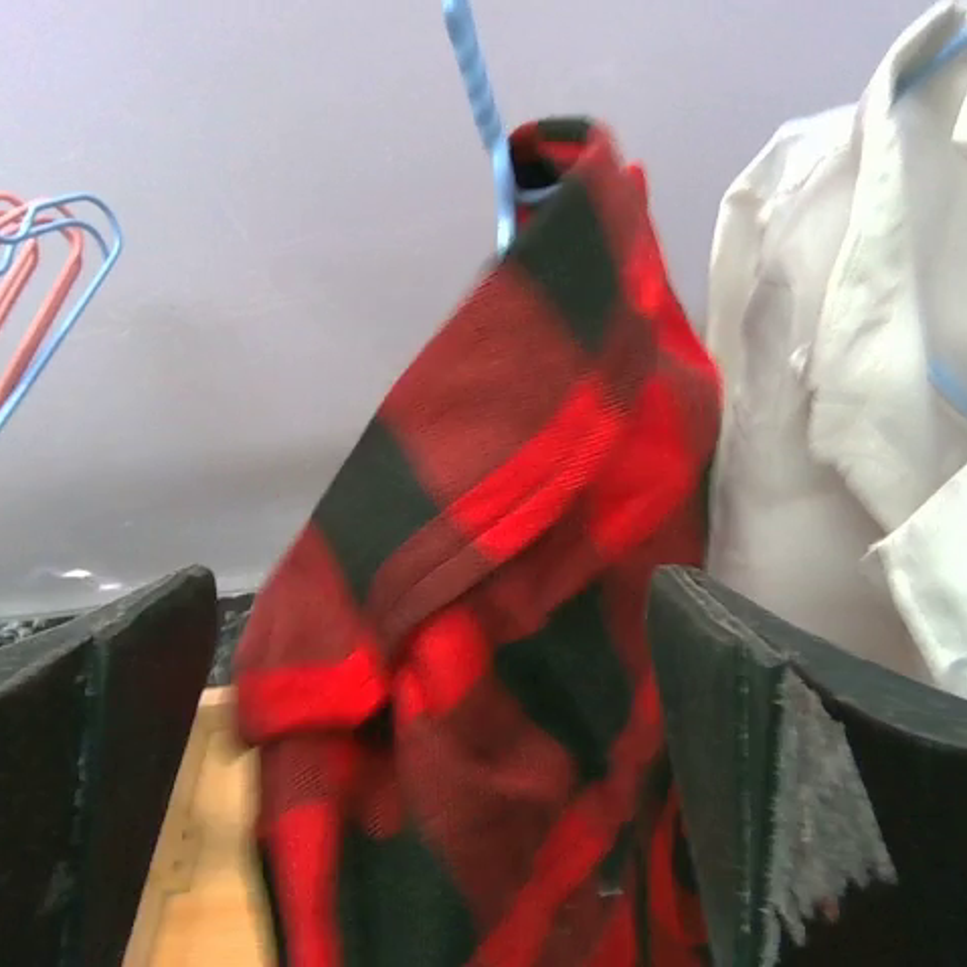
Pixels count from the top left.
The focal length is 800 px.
Input: Robot, how far forward along the approach axis is the shirt seen at (915,247) from your fingertips?
1. 29.2cm 2. 13.6cm
Output: 2
Input: Relative to where the hand is now, is the shirt seen at (915,247) left or right?
1. left 2. right
Output: 2
